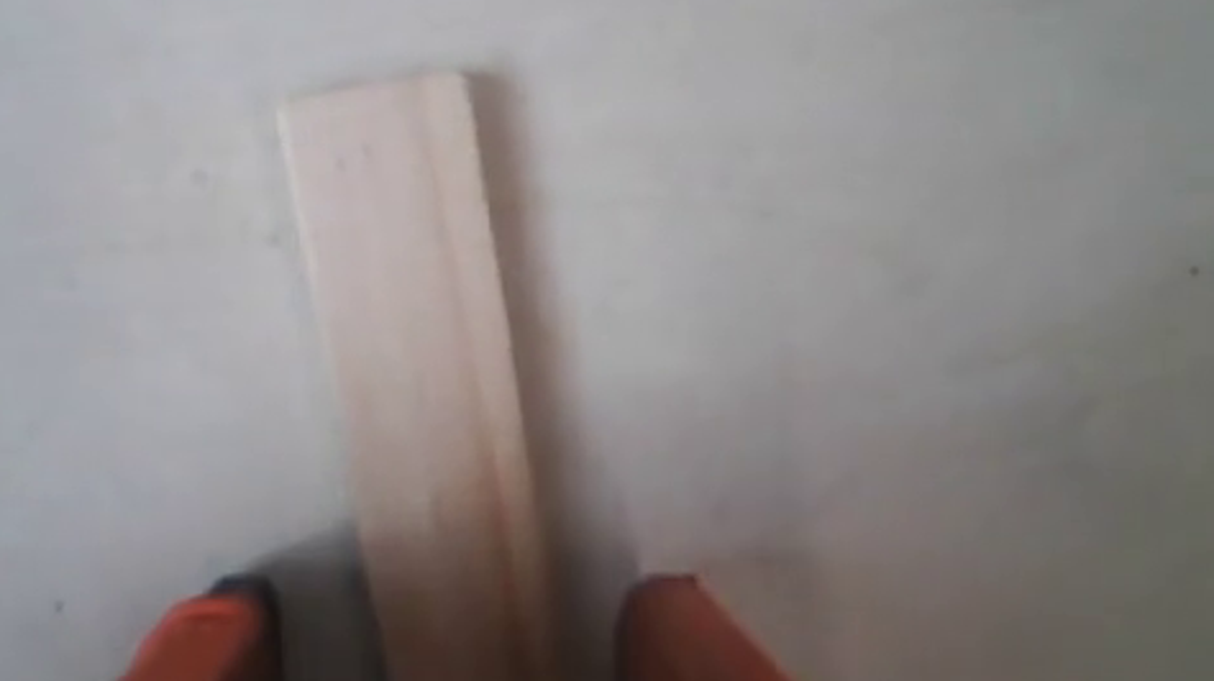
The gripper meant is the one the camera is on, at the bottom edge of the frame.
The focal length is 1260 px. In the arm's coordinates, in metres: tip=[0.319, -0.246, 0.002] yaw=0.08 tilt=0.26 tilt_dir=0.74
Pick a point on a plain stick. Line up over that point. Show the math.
Plain stick: pixel (426, 469)
Spot straight below the gripper: (461, 668)
Error right in the picture ≈ -0.003 m
Error up in the picture ≈ 0.019 m
Picture right, in the arm's axes = (cos(yaw), sin(yaw)) = (cos(0.08), sin(0.08)) = (0.997, 0.080)
Picture up, in the arm's axes = (-sin(yaw), cos(yaw)) = (-0.080, 0.997)
Move = error right * picture right + error up * picture up = -0.003 * (0.997, 0.080) + 0.019 * (-0.080, 0.997) = (-0.005, 0.019) m
New position = tip + move = (0.319, -0.246) + (-0.005, 0.019) = (0.314, -0.227) m
Distance to move = sqrt((-0.005)^2 + 0.019^2) = 0.01965 m
Lined up already (within 0.02 m)? 0.01965 < 0.02, so yes
